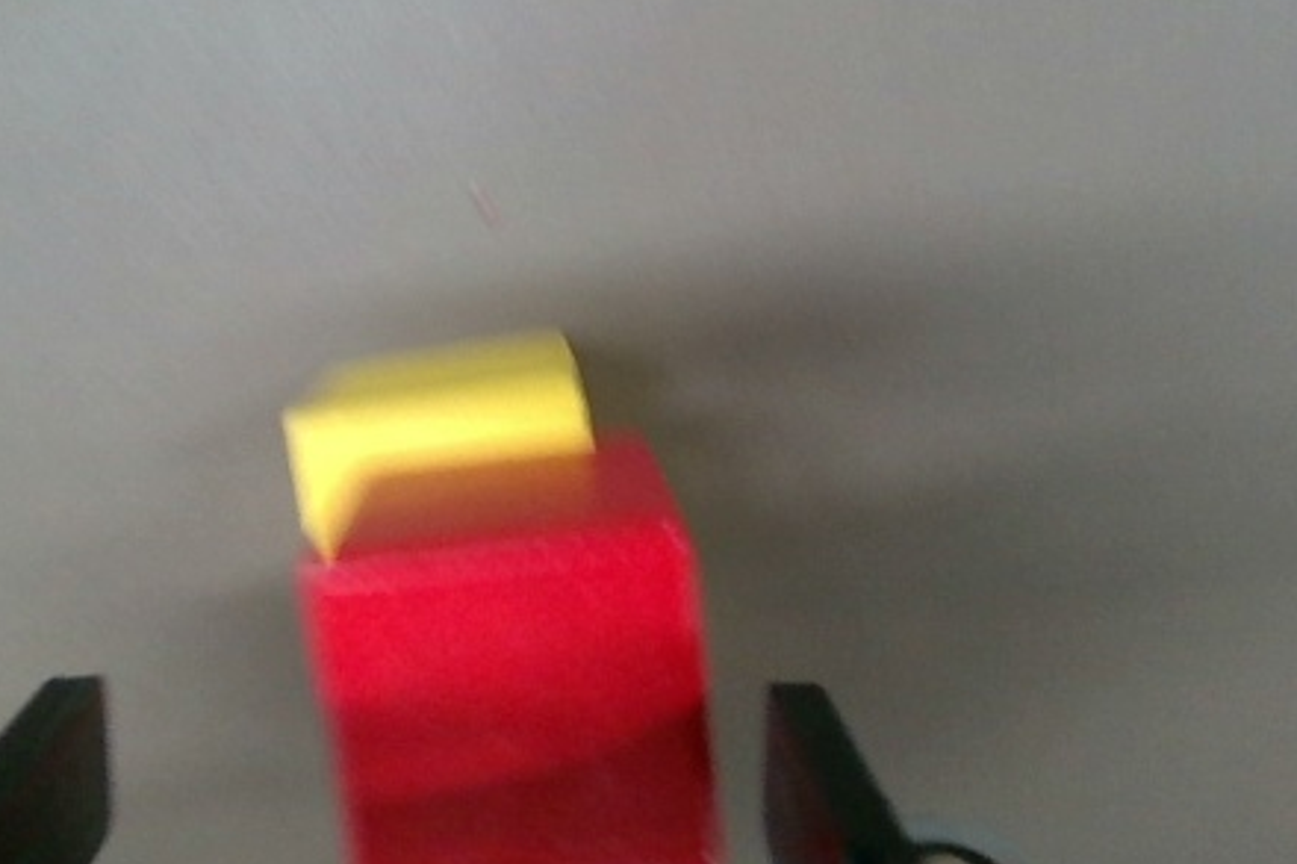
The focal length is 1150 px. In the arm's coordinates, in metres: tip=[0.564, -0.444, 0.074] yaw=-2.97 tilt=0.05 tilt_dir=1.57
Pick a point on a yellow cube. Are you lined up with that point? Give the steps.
Yellow cube: pixel (434, 420)
Where the gripper would land: (438, 710)
Gap right in the picture ≈ -0.003 m
Gap up in the picture ≈ 0.029 m
Picture right, in the arm's axes = (cos(yaw), sin(yaw)) = (cos(-2.97), sin(-2.97)) = (-0.985, -0.171)
Picture up, in the arm's axes = (-sin(yaw), cos(yaw)) = (0.171, -0.985)
Move = gap right * picture right + gap up * picture up = -0.003 * (-0.985, -0.171) + 0.029 * (0.171, -0.985) = (0.008, -0.028) m
Goal = tip + move = (0.564, -0.444) + (0.008, -0.028) = (0.572, -0.472) m
Length of the move = sqrt(0.008^2 + (-0.028)^2) = 0.029 m
Lined up (within 0.02 m)? 0.029 >= 0.02, so no
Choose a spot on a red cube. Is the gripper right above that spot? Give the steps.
Red cube: pixel (505, 667)
Where the gripper would land: (438, 710)
Gap right in the picture ≈ 0.010 m
Gap up in the picture ≈ 0.007 m
Picture right, in the arm's axes = (cos(yaw), sin(yaw)) = (cos(-2.97), sin(-2.97)) = (-0.985, -0.171)
Picture up, in the arm's axes = (-sin(yaw), cos(yaw)) = (0.171, -0.985)
Move = gap right * picture right + gap up * picture up = 0.010 * (-0.985, -0.171) + 0.007 * (0.171, -0.985) = (-0.009, -0.009) m
Goal = tip + move = (0.564, -0.444) + (-0.009, -0.009) = (0.555, -0.453) m
Length of the move = sqrt((-0.009)^2 + (-0.009)^2) = 0.013 m
Lined up (within 0.02 m)? 0.013 < 0.02, so yes
